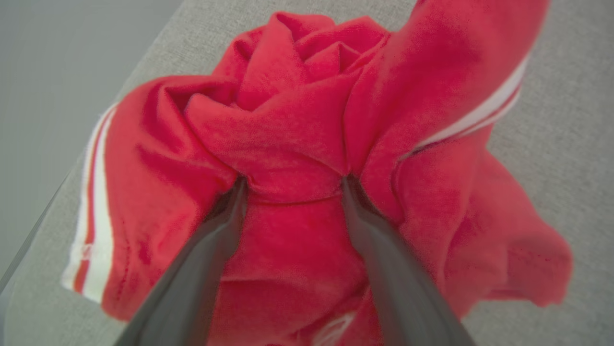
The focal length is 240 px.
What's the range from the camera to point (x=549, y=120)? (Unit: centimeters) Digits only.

11.7

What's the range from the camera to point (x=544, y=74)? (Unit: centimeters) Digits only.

12.2

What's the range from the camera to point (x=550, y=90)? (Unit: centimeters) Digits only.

12.0

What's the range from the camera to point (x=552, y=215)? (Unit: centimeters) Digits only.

10.8

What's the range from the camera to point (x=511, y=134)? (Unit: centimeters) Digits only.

11.7

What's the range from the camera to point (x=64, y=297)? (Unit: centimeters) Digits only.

14.2

